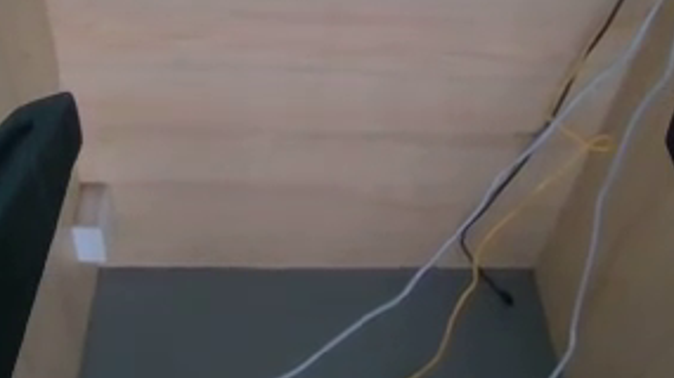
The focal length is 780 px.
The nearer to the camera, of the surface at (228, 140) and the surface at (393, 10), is the surface at (393, 10).
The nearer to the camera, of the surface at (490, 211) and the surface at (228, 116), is the surface at (228, 116).
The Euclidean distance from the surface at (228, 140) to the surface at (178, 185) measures 116 mm.
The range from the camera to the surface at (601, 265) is 1112 mm.
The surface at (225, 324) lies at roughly 1230 mm from the camera.
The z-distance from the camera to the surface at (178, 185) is 1127 mm.
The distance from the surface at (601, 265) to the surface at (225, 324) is 566 mm.
